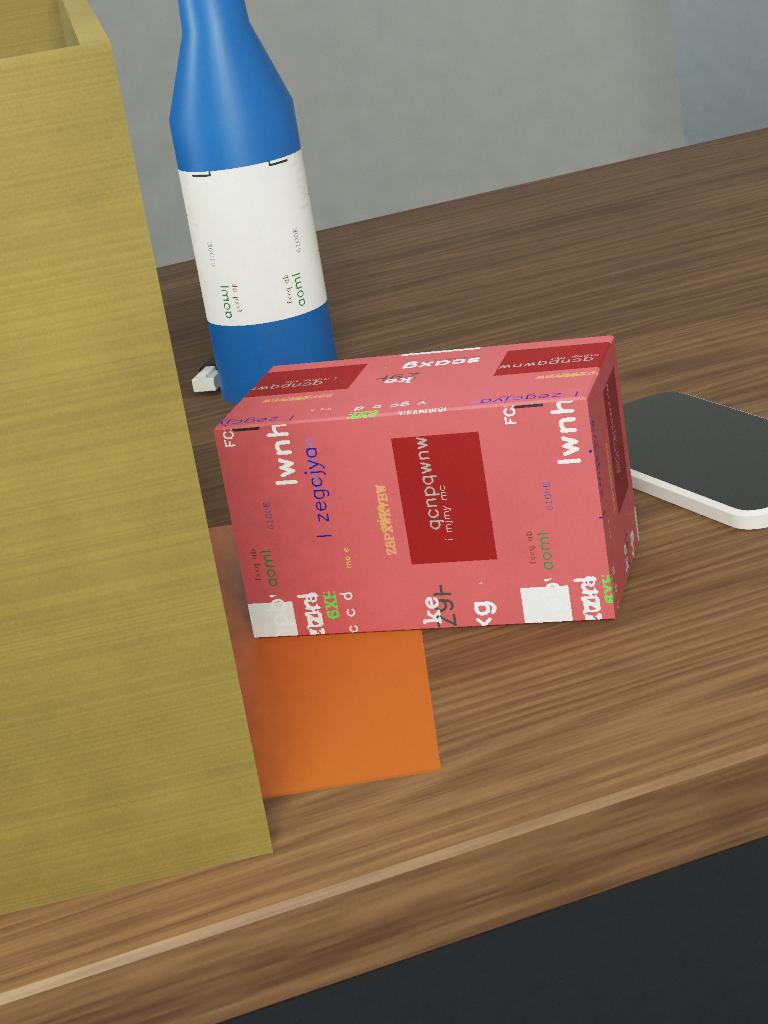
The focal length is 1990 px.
spatial distance the box at (432, 490) to the point at (160, 330) = 17.6 centimetres
depth at the point at (763, 694) = 58.8 centimetres
depth at the phone at (700, 457) = 76.9 centimetres
depth to the box at (432, 490) = 65.2 centimetres
camera-nearest of the point at (603, 612) and the point at (160, 330) = the point at (160, 330)
